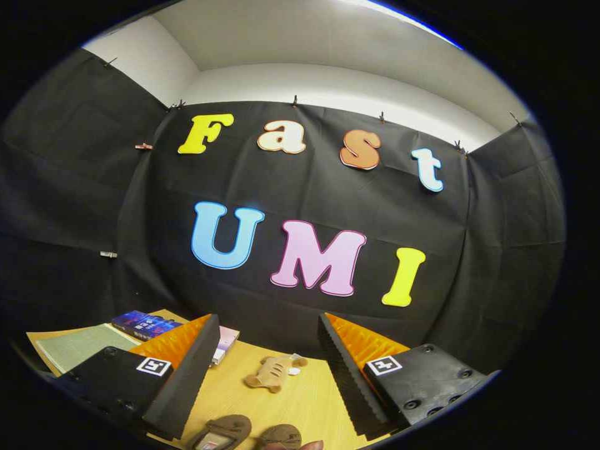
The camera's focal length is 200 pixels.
Q: Which of these two is further from the camera: point (357,129), the blue book at (142,324)?
A: point (357,129)
Q: How far does the camera sit from the small tan toy at (270,372)?
A: about 45.2 cm
Q: How far off is point (157,241) from whoever took this picture?
A: about 92.3 cm
